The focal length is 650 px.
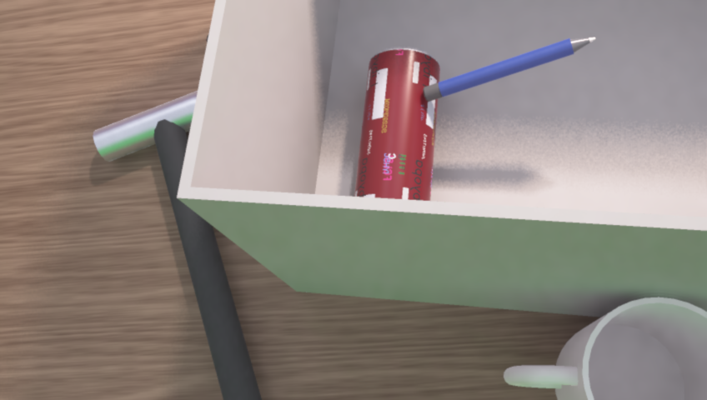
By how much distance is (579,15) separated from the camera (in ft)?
1.657

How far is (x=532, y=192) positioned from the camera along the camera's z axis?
467 mm

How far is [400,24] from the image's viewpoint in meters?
0.525

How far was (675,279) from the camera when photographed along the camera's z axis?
30.9cm

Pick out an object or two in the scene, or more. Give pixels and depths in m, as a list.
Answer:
- can [398, 126]: 0.440 m
- pen [505, 67]: 0.425 m
- hammer [193, 237]: 0.469 m
- mug [629, 356]: 0.423 m

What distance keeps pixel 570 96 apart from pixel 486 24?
0.089 m

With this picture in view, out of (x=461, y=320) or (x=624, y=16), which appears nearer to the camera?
(x=461, y=320)

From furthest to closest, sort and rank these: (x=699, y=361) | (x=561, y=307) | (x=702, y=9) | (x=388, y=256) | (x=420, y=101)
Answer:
(x=702, y=9) → (x=420, y=101) → (x=561, y=307) → (x=699, y=361) → (x=388, y=256)

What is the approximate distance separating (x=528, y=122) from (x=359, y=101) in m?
0.130

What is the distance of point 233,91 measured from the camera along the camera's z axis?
0.308 metres

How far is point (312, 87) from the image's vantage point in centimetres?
46.2

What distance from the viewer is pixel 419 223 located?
10.36 inches

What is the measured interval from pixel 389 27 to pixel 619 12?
0.178m

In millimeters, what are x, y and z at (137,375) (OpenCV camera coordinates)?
(-157, 127, 469)

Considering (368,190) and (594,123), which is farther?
(594,123)

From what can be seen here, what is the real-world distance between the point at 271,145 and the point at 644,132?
0.276m

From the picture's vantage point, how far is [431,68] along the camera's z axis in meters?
0.461

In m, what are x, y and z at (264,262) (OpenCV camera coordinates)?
(-0.052, 0.036, 0.377)
